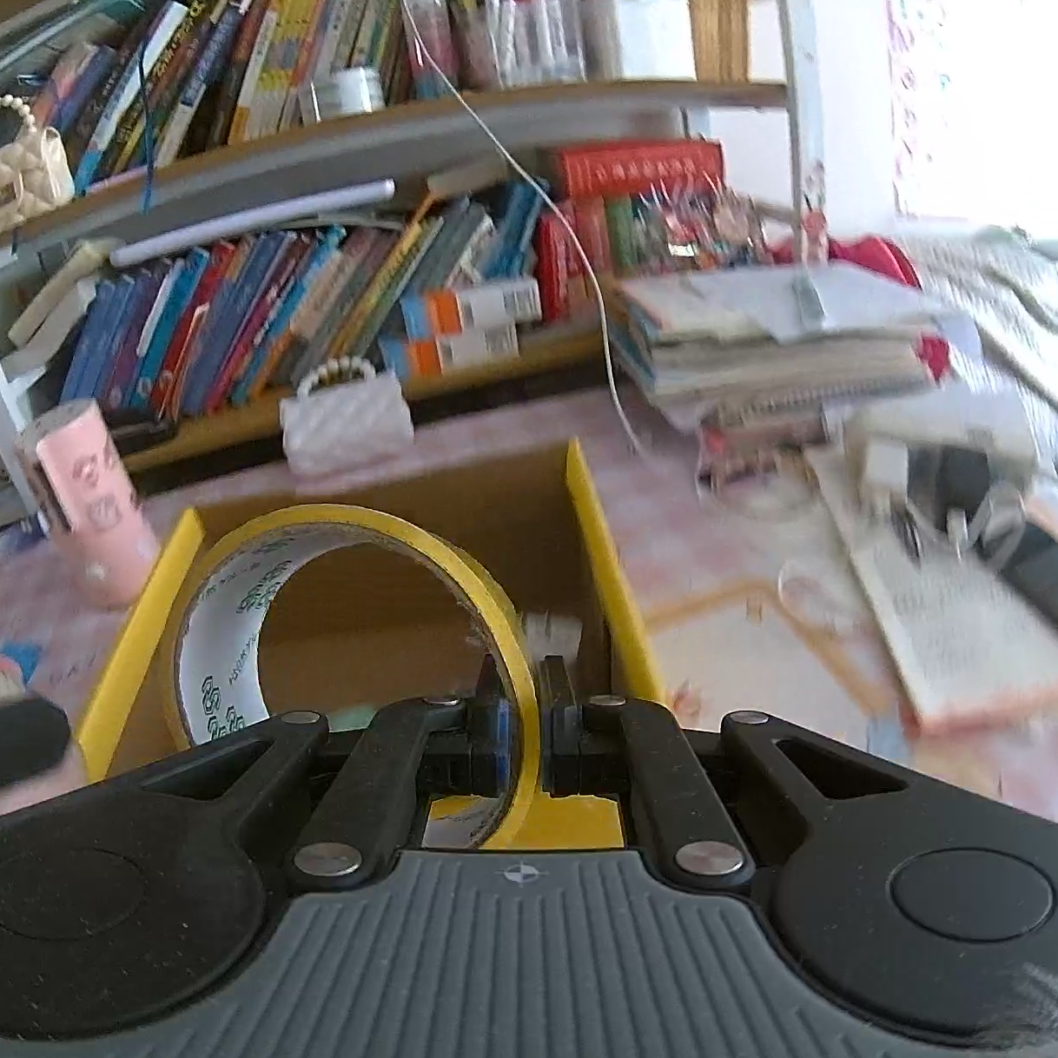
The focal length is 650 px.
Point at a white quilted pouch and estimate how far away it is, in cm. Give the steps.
Position in the image: (334, 423)
Edge pixels: (283, 430), (403, 398)
Size in pixels = √((403 − 283)² + (430 − 398)²) = 124 px
Physical size ≈ 12.1 cm
Distance = focal length × physical size ÷ size in pixels = 650 × 12.1 ÷ 124 = 63.4 cm
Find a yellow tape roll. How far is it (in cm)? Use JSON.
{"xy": [219, 611], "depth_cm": 12.5}
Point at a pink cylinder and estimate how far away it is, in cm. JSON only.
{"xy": [84, 490], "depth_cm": 42.8}
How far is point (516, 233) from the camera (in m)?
0.684
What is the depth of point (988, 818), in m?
0.053
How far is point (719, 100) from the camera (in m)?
0.608
